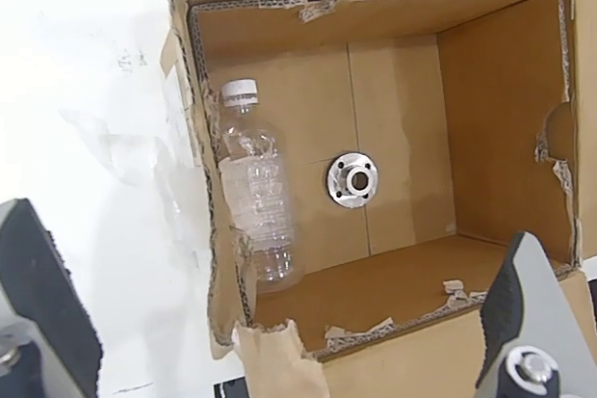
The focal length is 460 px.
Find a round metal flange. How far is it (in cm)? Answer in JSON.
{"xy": [354, 172], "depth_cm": 46.6}
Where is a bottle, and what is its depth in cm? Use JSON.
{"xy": [251, 169], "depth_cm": 39.4}
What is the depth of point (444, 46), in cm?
48.5
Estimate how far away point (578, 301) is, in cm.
38.1
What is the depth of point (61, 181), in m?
0.392
